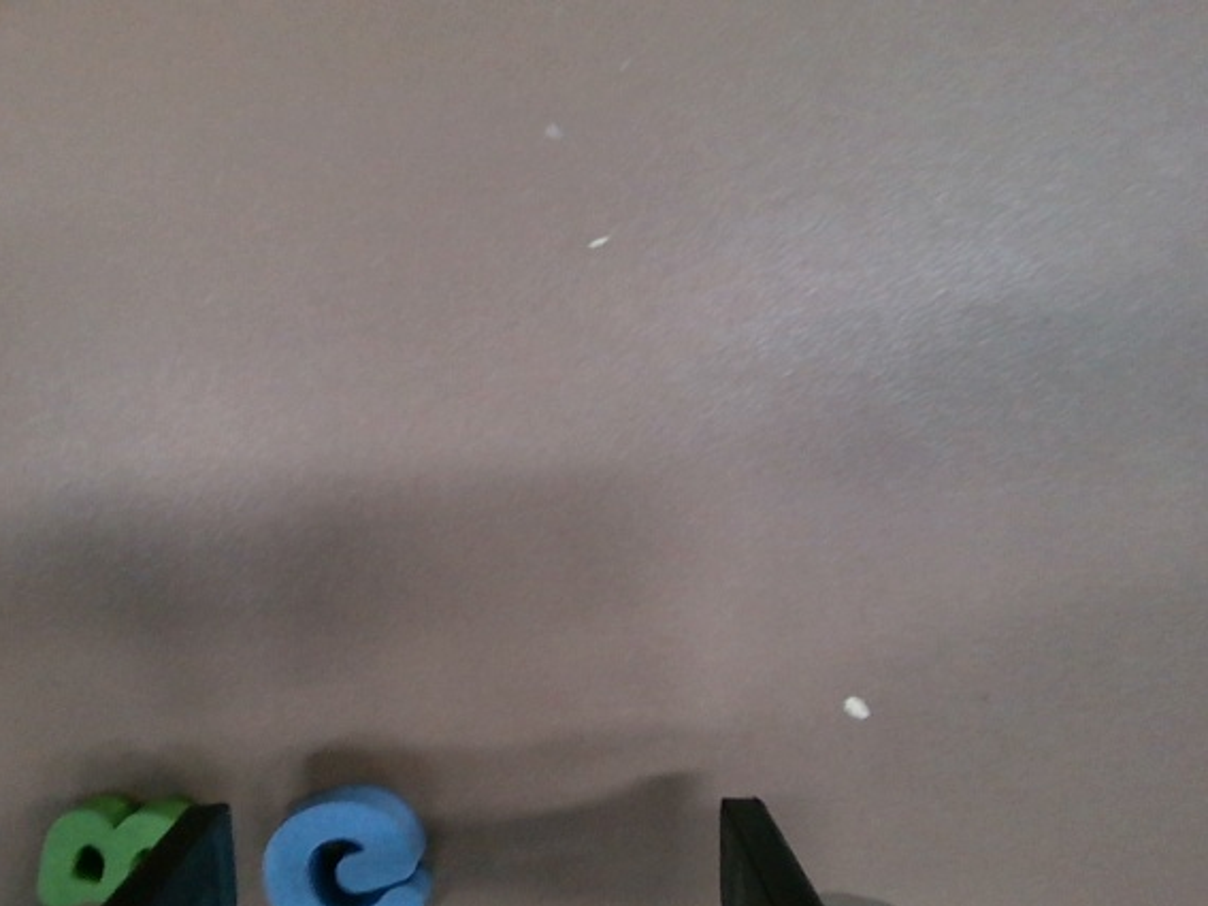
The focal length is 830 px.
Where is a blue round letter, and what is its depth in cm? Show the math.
Position in the image: (348, 868)
Edges: (262, 876), (422, 865)
Size in pixels = sqrt((422 - 262)^2 + (876 - 865)^2) = 160 px
True size ≈ 3.1 cm
Depth = focal length * true size / size in pixels = 830 * 3.1 / 160 = 16.1 cm
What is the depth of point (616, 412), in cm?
15.7
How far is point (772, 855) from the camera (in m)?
0.124
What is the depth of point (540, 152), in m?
0.153
